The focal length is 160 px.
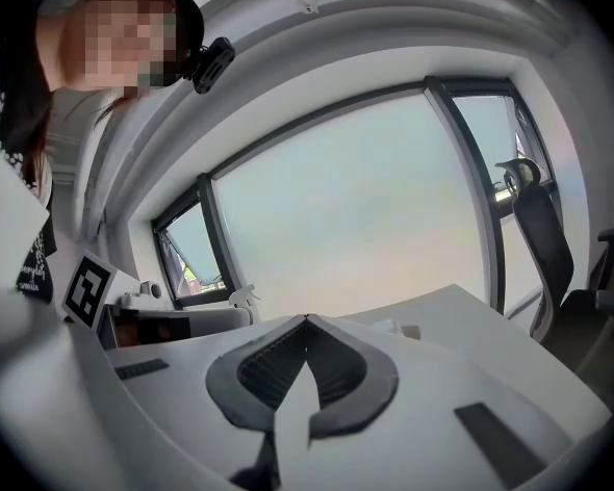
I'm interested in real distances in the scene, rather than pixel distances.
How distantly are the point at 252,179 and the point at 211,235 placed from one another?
47.0cm

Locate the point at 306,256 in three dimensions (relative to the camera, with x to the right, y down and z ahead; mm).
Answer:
(-3, 66, 941)

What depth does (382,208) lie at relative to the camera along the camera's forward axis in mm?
794

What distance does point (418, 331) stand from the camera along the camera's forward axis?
0.887ft

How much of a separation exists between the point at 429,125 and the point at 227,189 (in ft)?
4.51

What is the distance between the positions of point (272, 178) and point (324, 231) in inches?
18.36

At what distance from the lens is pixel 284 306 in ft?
3.40

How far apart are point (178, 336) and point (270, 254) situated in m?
0.92

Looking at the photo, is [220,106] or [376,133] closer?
[220,106]

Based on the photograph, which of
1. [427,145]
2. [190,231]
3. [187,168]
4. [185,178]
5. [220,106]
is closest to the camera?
[220,106]

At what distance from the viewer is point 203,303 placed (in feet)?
3.82

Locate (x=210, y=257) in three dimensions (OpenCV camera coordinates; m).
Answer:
(-0.848, 0.108, 1.260)

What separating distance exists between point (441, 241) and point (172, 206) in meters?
2.02

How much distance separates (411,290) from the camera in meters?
0.81

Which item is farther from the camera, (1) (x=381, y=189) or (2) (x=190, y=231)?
(2) (x=190, y=231)

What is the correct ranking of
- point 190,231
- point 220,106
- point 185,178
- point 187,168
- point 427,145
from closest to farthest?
point 220,106 < point 427,145 < point 187,168 < point 185,178 < point 190,231

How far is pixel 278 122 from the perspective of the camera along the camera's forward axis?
746mm

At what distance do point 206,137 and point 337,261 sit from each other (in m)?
1.00

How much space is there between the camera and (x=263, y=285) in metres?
1.05

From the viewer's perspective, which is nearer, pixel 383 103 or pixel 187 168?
pixel 383 103

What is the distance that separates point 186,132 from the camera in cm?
65.4

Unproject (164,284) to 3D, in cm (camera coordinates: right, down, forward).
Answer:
(-144.1, 40.3, 125.7)

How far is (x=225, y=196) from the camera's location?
103.3 centimetres
